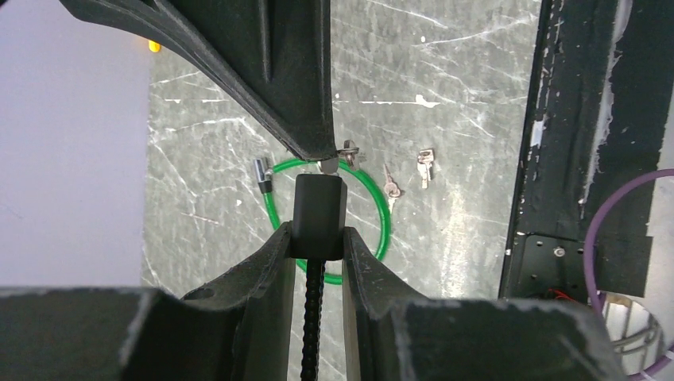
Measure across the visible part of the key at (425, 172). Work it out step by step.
Physical size ~ 5.2 cm
Opposite edges: (425, 149), (425, 188)
Apparent size = 188 - 149 = 39 px
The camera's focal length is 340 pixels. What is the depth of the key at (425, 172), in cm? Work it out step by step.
Depth = focal length * physical size / apparent size = 340 * 5.2 / 39 = 45.3 cm
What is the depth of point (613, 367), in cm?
3.1
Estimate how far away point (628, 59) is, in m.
0.356
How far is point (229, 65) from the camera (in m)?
0.123
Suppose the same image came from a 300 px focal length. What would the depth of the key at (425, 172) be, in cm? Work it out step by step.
Depth = focal length * physical size / apparent size = 300 * 5.2 / 39 = 40.0 cm
